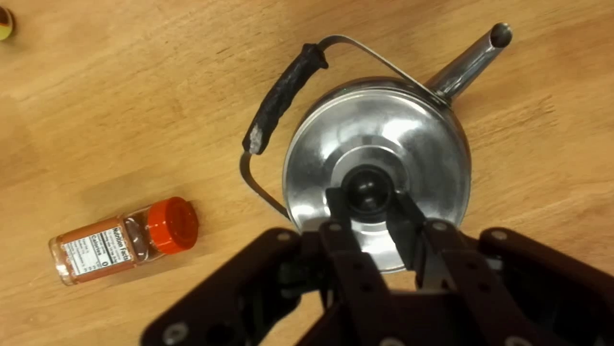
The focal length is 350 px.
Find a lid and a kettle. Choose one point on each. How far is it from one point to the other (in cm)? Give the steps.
Lid: pixel (171, 215), depth ≈ 26.9 cm
Kettle: pixel (380, 135), depth ≈ 17.2 cm
Gap in the image plane ≈ 14.9 cm
Depth gap = 26.9 - 17.2 = 9.7 cm
Total distance = sqrt(gap in the image plane^2 + depth gap^2) = sqrt(14.9^2 + 9.7^2) = 17.8 cm
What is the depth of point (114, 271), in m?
0.274
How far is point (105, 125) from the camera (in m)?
0.303
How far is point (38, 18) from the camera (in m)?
0.299
